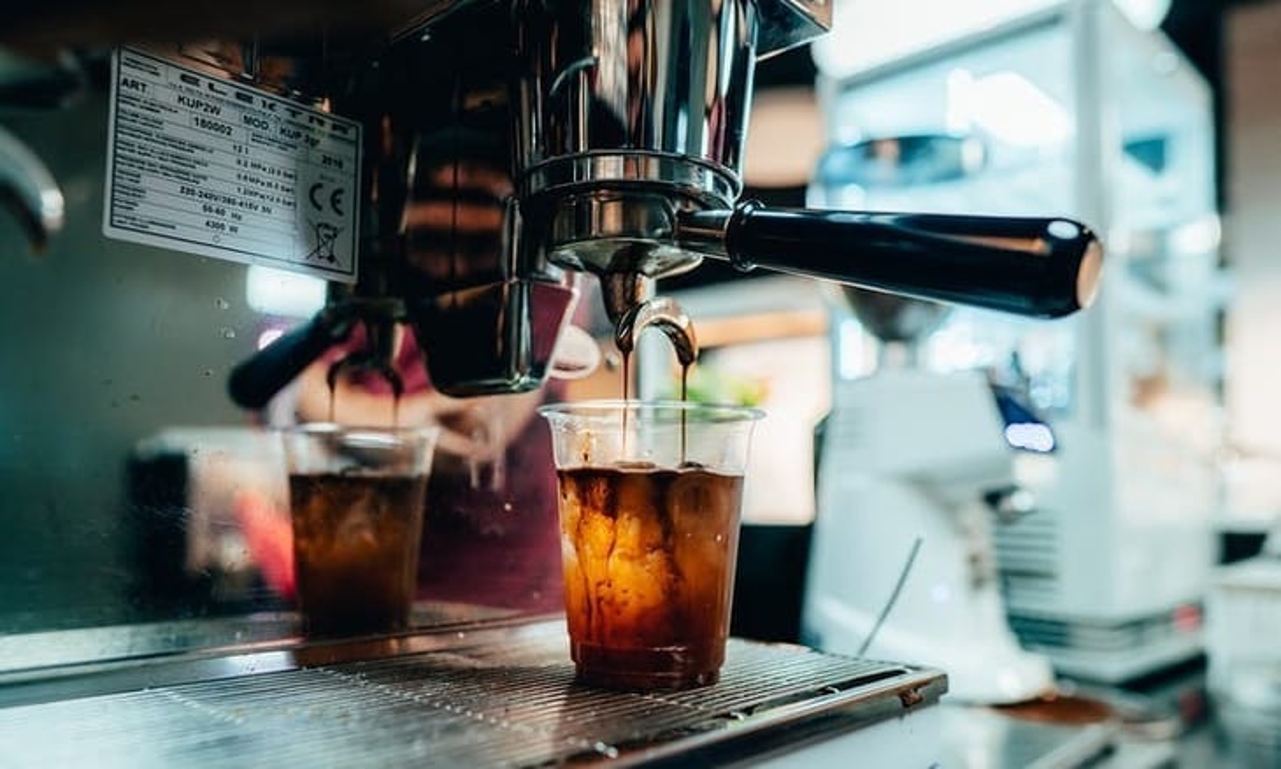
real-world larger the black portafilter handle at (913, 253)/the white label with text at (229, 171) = black portafilter handle
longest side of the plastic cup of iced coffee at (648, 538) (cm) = 10
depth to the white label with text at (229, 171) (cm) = 58
